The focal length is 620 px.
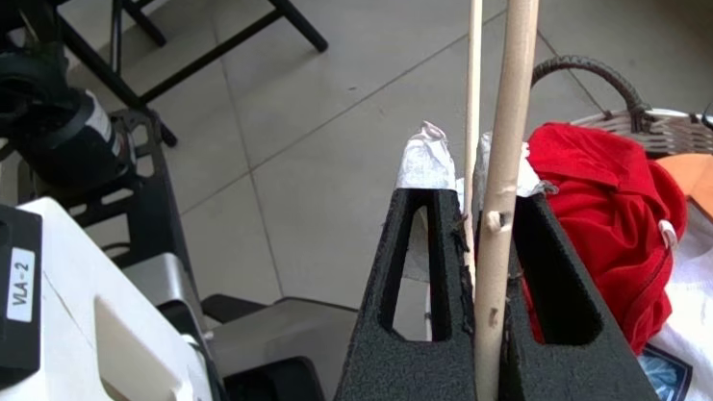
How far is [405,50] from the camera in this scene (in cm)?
121.4

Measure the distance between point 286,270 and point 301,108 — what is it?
36.0cm

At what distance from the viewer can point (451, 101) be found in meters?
1.098

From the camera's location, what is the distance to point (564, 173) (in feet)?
1.474

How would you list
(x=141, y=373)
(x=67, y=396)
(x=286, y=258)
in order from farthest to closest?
1. (x=286, y=258)
2. (x=141, y=373)
3. (x=67, y=396)

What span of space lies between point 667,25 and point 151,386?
2.958 feet

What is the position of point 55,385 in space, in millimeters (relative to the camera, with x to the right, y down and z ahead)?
(-132, 81, 291)

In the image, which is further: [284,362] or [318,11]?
[318,11]

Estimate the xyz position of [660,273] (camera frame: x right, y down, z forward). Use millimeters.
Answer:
(187, 45, 371)

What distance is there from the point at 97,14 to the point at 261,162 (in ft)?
1.986

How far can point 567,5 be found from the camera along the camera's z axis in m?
1.068

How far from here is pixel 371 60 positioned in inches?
49.10

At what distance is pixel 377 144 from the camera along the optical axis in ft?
3.721

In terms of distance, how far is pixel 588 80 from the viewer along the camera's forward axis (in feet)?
3.192

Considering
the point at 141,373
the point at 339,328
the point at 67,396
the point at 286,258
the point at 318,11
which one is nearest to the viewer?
the point at 67,396

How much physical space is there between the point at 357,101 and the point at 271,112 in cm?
21.1

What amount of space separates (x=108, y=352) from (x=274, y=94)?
993mm

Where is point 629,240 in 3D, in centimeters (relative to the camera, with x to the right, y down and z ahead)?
(18.6, 2.7, 41.0)

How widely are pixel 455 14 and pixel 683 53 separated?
440 mm

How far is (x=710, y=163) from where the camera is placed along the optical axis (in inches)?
18.86

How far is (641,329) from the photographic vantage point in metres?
0.392

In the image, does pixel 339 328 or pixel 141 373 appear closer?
pixel 141 373

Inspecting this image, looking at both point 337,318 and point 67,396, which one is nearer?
point 67,396
